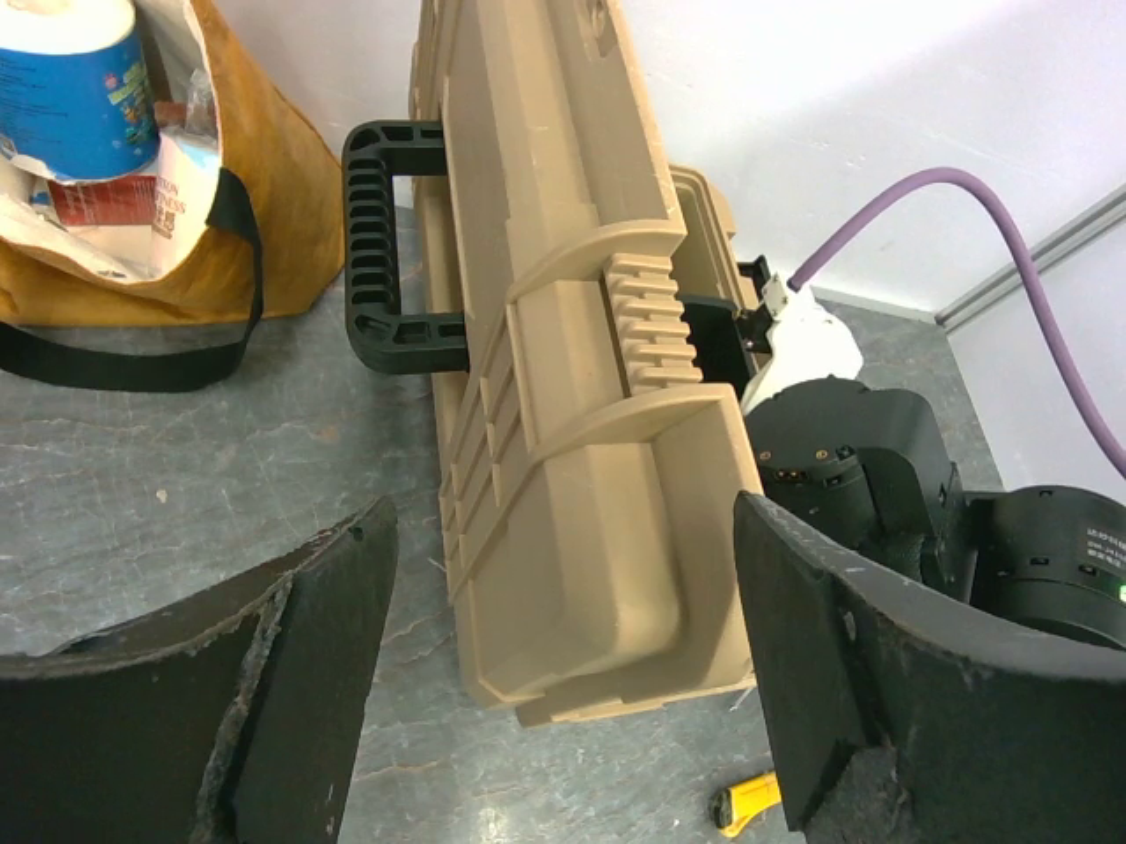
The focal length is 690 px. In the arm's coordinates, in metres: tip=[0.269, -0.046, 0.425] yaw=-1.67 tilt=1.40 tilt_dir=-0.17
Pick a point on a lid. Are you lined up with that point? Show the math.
Lid: pixel (581, 405)
Going straight down, the gripper lands at: (347, 727)
Gap right in the image ≈ 0.014 m
Gap up in the image ≈ 0.044 m
Image right, in the arm's axes = (cos(yaw), sin(yaw)) = (cos(-1.67), sin(-1.67)) = (-0.099, -0.995)
Image up, in the arm's axes = (-sin(yaw), cos(yaw)) = (0.995, -0.099)
Move = gap right · image right + gap up · image up = 0.014 · (-0.099, -0.995) + 0.044 · (0.995, -0.099) = (0.042, -0.018) m
Goal = tip + move = (0.269, -0.046) + (0.042, -0.018) = (0.311, -0.064) m
Distance to move = √(0.042² + (-0.018)²) = 0.046 m
Lined up (within 0.02 m)? 0.046 ≥ 0.02, so no
